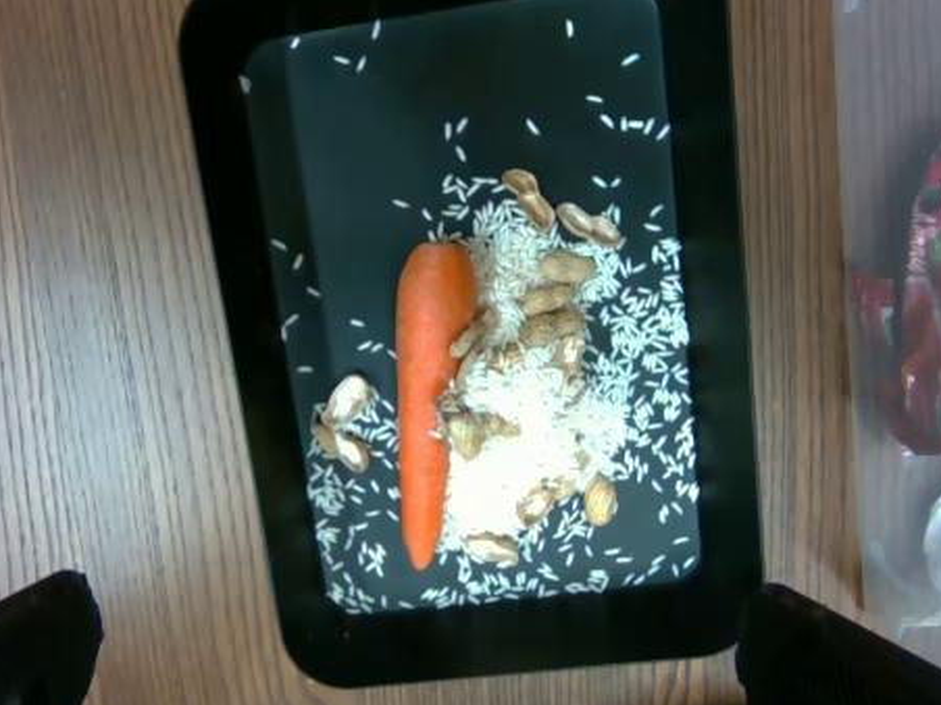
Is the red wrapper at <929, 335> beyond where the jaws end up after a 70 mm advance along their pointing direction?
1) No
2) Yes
2)

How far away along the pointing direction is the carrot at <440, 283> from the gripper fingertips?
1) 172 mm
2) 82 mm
1)

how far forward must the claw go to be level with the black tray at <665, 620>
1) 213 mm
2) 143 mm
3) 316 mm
2)

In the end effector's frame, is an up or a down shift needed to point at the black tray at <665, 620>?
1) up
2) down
2)

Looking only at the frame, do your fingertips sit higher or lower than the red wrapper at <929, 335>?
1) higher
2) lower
2)

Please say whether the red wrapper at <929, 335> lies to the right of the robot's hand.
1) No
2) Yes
2)

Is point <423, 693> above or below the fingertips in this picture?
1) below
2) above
1)

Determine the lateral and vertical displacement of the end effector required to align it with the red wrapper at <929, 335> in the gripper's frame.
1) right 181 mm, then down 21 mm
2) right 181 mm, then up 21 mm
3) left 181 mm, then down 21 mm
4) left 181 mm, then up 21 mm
1)

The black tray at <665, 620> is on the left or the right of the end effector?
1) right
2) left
1)

